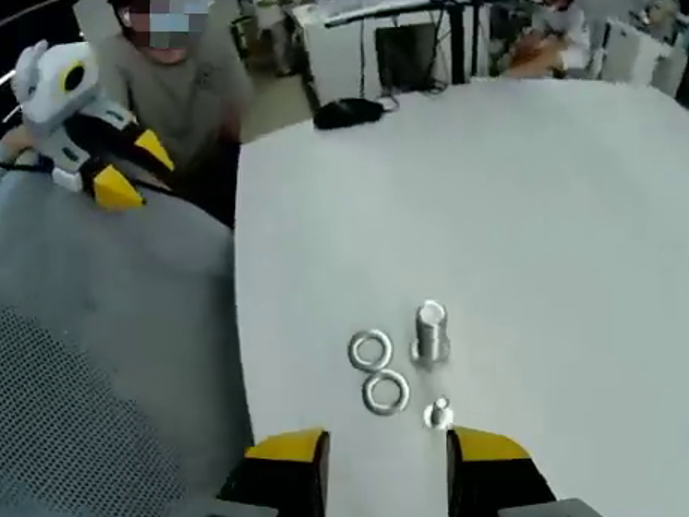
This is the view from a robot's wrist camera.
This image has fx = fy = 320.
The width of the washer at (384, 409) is 3.6 centimetres.
